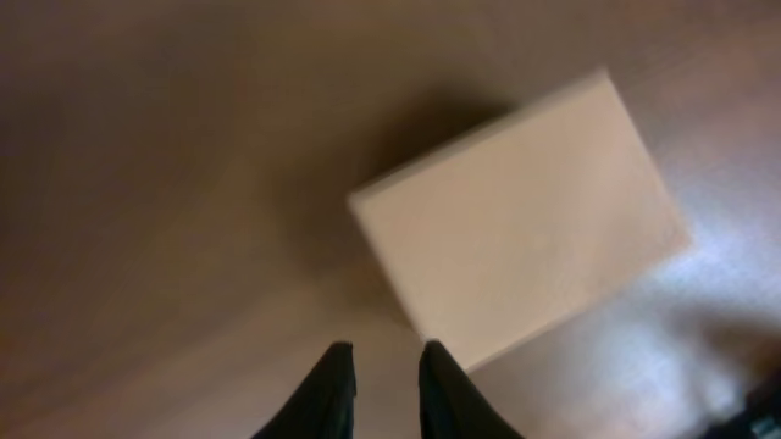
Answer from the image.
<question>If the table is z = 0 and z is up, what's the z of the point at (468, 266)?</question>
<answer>Measured up from the table, the point at (468, 266) is at 10.5 centimeters.</answer>
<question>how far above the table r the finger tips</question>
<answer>The tool tip's height over the table is 26.8 centimeters.</answer>
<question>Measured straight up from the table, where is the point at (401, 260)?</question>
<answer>Measured up from the table, the point at (401, 260) is at 10.5 centimeters.</answer>
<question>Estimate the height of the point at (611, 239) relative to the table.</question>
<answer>The point at (611, 239) is 10.6 centimeters above the table.</answer>
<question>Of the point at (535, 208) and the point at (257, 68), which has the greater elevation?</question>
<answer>The one that's higher is the point at (535, 208).</answer>
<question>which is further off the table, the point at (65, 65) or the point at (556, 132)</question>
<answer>The one that's higher is the point at (556, 132).</answer>
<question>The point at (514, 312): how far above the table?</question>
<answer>The point at (514, 312) is 10.5 centimeters above the table.</answer>
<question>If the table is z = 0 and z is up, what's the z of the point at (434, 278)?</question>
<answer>Relative to the table, the height of the point at (434, 278) is 10.5 centimeters.</answer>
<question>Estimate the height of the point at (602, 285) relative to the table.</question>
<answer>Relative to the table, the height of the point at (602, 285) is 10.6 centimeters.</answer>
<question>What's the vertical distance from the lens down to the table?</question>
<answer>The lens's height over the table is 36.5 centimeters.</answer>
